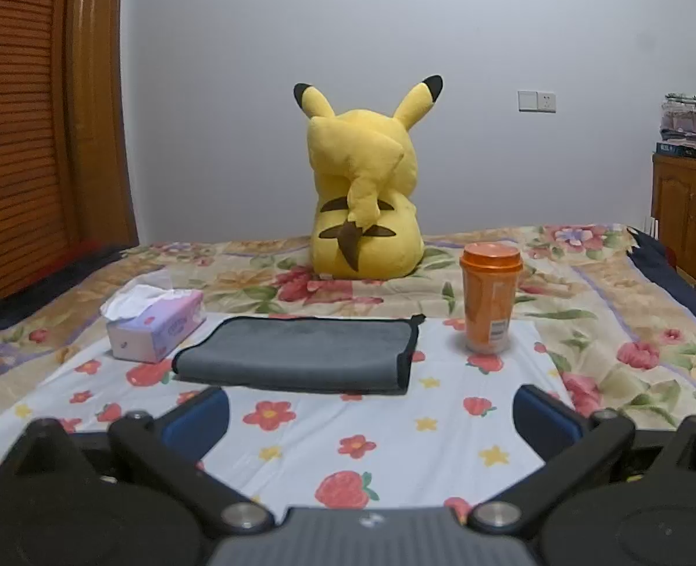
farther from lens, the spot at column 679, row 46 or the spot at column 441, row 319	The spot at column 679, row 46
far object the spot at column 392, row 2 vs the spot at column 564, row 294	The spot at column 392, row 2
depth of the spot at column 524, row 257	0.941 m
